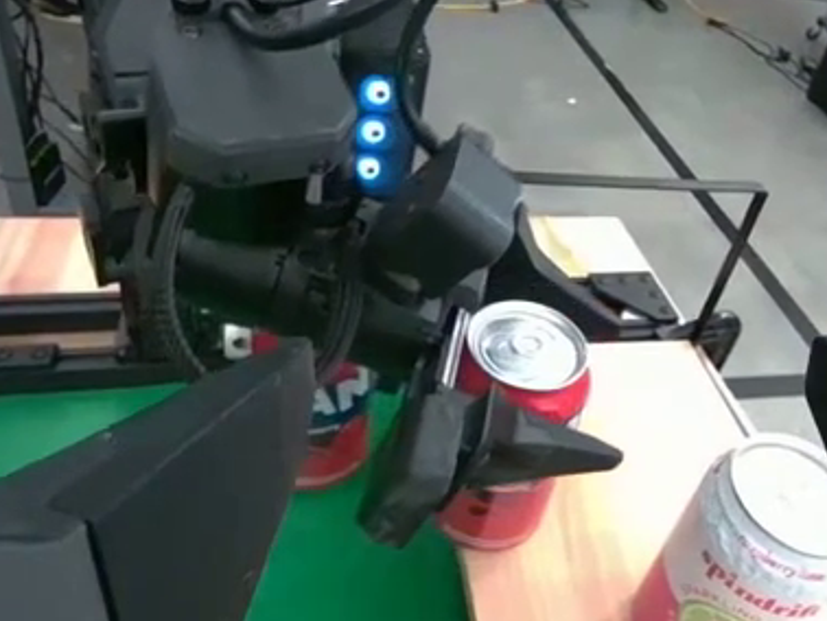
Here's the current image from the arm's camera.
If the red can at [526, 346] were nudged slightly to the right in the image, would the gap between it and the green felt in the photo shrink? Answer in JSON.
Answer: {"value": "no"}
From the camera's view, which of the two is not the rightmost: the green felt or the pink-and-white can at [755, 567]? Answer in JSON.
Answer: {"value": "the green felt"}
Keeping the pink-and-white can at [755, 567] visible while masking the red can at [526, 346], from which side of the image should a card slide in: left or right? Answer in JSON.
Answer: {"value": "left"}
